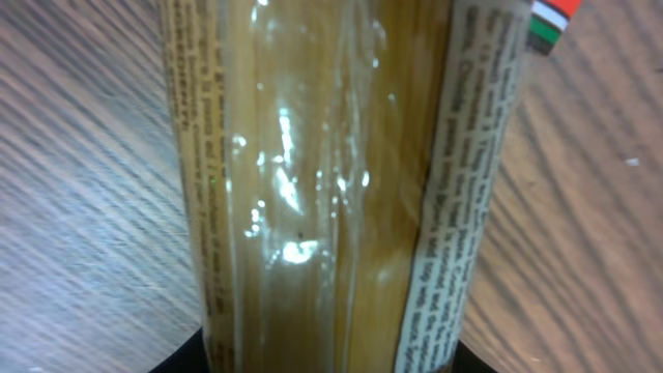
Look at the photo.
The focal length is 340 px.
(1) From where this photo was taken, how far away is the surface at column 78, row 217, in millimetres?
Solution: 88 mm.
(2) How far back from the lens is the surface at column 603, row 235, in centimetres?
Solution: 10.7 cm.
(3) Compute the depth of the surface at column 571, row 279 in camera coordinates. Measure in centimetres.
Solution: 11.1 cm.
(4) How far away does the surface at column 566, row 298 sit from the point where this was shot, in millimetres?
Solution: 114 mm.
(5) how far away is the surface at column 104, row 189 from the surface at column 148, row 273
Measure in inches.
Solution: 1.0 in.
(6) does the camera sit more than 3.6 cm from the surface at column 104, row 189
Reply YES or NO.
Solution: YES.
